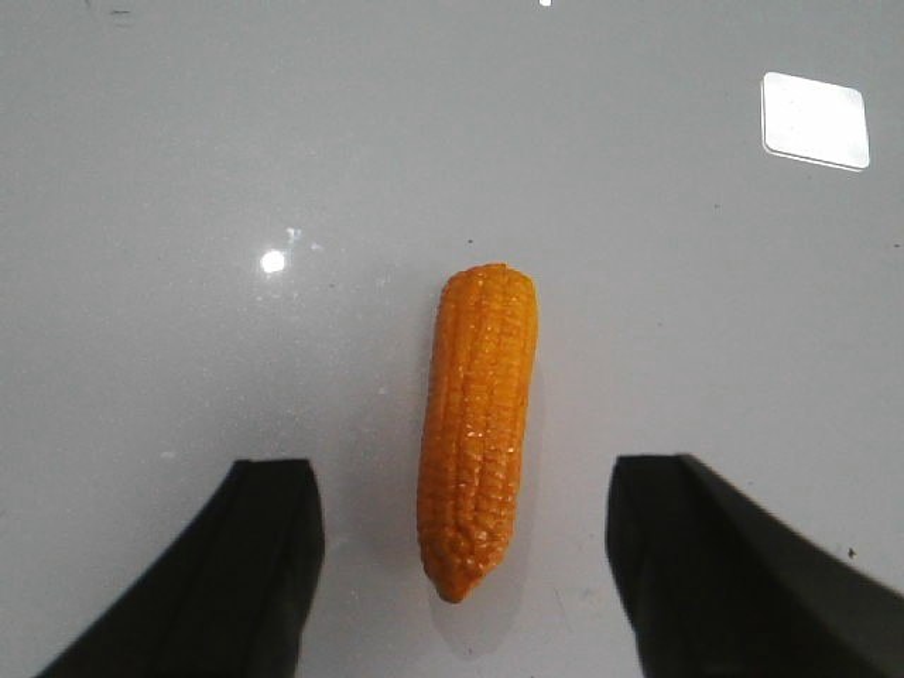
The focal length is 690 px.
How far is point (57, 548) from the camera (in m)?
0.264
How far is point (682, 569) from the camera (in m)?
0.089
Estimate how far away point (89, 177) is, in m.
0.344
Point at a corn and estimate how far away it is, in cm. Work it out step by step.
Position in the image: (479, 425)
Endpoints: (454, 602), (494, 263)
Span in the image = √((494 - 454)² + (602 - 263)²) = 341 px
True span ≈ 13.5 cm
Distance from the camera = focal length · true span / span in the image = 690 · 13.5 / 341 = 27.3 cm
